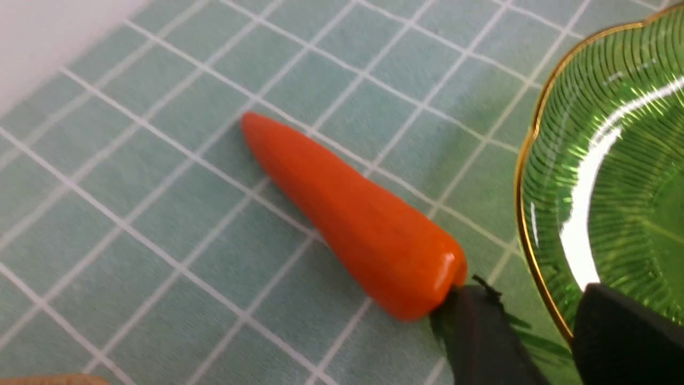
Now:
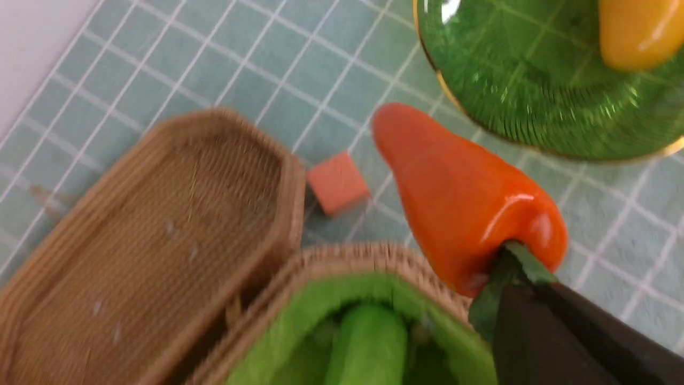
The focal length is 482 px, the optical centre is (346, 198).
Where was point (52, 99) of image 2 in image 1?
out of view
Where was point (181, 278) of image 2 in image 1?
out of view
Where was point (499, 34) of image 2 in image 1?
[645, 266]
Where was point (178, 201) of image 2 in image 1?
out of view
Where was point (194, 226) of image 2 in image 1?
out of view
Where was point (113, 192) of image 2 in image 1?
out of view
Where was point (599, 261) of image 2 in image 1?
out of view
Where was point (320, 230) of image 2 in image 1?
out of view
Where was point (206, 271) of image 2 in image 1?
out of view
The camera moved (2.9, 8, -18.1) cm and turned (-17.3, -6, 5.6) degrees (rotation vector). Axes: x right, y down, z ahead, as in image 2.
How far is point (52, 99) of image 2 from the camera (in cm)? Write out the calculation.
Same point in image 1: out of view, so can't triangulate
Depth by eye: about 43.8 cm
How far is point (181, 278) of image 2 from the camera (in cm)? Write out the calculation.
Same point in image 1: out of view, so can't triangulate
Depth by eye: about 34.8 cm
